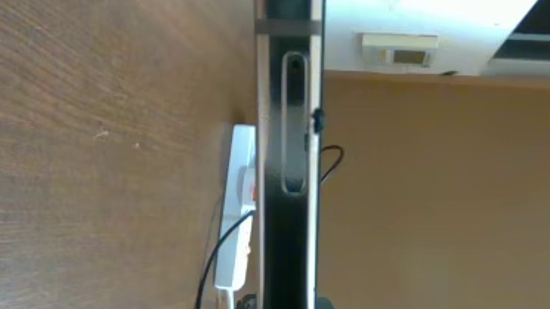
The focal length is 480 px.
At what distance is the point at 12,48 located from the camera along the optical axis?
0.814 ft

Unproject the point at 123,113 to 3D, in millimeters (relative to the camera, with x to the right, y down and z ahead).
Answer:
(-110, -30, 355)

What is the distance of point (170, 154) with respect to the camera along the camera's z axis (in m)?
0.440

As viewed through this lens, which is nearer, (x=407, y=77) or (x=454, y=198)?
(x=454, y=198)

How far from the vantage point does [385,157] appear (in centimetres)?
99.1

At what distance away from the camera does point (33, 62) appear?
26.3 cm

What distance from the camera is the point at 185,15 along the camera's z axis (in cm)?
44.6

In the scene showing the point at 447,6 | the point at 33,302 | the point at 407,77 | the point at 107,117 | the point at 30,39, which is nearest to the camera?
the point at 30,39

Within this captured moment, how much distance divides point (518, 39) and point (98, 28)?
0.911 meters

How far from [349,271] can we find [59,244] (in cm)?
74.3

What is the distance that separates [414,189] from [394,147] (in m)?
0.098

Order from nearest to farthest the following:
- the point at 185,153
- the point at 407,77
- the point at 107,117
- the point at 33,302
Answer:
the point at 33,302 → the point at 107,117 → the point at 185,153 → the point at 407,77

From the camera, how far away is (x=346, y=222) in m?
0.979

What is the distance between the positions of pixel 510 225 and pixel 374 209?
0.268m

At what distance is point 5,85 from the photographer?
24.5 centimetres

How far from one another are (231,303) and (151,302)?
210mm

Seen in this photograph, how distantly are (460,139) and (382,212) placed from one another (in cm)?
22.1

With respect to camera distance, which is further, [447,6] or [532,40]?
[532,40]

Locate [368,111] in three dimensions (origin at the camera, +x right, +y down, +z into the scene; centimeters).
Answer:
(20.0, -9.1, 101.6)

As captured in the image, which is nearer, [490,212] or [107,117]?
[107,117]

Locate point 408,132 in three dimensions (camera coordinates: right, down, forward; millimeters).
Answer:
(280, -46, 994)

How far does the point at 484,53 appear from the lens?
85.2cm

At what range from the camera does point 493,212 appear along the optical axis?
938 mm
